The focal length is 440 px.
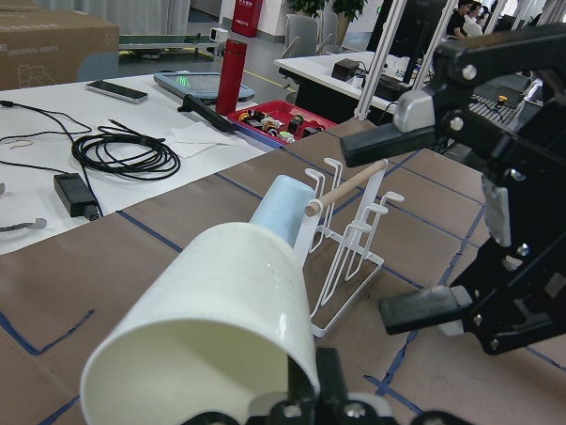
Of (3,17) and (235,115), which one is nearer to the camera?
(235,115)

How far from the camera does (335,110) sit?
2.100 m

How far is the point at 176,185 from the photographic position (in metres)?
0.954

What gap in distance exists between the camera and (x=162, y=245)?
0.655 m

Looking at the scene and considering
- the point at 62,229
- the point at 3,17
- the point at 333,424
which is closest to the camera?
the point at 333,424

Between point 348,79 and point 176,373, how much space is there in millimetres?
2157

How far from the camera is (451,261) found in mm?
820

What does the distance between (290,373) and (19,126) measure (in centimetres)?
108.7

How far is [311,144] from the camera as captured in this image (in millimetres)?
1147

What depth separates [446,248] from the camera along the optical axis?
2.805 ft

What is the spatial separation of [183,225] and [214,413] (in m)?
0.620

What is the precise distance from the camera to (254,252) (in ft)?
0.547

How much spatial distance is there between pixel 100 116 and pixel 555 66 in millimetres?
1171

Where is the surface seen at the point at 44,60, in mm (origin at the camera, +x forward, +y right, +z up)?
(2618, -1427, 908)

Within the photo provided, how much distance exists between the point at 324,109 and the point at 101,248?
1.696 metres

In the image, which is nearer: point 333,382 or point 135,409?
point 333,382

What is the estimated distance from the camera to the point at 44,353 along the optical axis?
0.460 metres

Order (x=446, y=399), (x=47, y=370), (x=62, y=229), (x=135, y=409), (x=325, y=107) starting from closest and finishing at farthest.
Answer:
(x=135, y=409) < (x=47, y=370) < (x=446, y=399) < (x=62, y=229) < (x=325, y=107)

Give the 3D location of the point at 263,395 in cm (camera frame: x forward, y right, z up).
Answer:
(17.0, -0.8, -7.2)

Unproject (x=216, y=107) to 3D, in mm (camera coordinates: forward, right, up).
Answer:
(1374, -209, 329)

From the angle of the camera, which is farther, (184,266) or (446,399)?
(446,399)

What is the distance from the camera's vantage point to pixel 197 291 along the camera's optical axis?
13.1 centimetres

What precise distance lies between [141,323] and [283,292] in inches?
1.91
